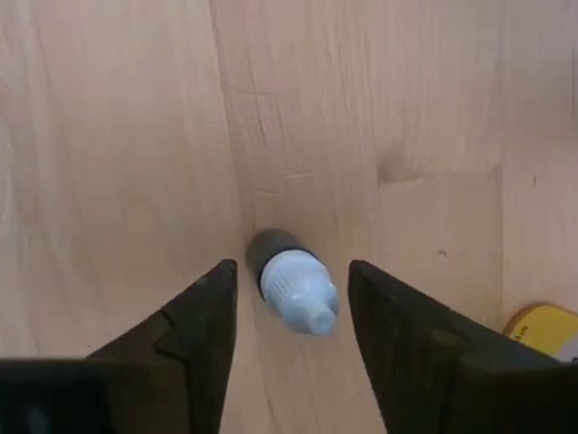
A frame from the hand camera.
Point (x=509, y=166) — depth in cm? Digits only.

14.4

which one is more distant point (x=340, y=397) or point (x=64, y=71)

point (x=340, y=397)

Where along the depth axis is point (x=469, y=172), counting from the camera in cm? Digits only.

14.0

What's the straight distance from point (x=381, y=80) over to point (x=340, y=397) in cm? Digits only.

11.3

